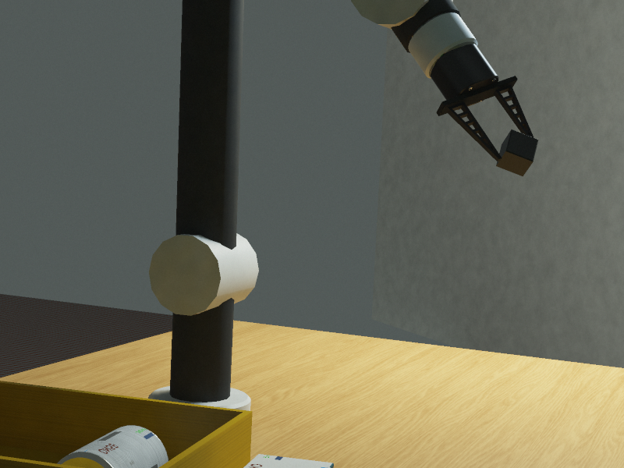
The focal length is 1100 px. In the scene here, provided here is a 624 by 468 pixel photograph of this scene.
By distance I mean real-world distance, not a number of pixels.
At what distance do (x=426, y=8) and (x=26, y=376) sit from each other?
0.803 m

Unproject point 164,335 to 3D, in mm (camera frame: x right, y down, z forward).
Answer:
(-265, 184, 1993)

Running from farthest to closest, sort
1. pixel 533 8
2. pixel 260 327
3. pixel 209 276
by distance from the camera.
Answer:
pixel 533 8 → pixel 260 327 → pixel 209 276

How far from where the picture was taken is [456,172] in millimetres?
5558

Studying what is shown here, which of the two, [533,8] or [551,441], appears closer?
[551,441]

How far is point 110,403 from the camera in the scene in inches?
47.70

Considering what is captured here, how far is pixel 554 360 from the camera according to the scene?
1.938 meters

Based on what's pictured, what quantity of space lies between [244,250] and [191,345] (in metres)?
0.138

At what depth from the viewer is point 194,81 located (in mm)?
1339

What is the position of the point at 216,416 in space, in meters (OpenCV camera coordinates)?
(-0.102, 0.195, 1.178)

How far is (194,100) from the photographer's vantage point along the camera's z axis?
134.0cm

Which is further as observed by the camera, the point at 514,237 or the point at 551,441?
the point at 514,237

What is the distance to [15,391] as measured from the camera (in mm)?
1244

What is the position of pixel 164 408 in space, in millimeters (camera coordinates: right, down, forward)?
(-159, 188, 1194)

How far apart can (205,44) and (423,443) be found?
55.6 centimetres

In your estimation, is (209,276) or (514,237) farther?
(514,237)

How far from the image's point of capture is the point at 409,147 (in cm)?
595.5

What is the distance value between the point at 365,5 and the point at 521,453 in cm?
56.7

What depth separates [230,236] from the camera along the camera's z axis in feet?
4.487

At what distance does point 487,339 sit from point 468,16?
1.595m

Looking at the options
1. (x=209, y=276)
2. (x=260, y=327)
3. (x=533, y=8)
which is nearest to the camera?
(x=209, y=276)

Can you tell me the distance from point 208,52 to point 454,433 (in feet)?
1.873

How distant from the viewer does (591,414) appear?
1552mm
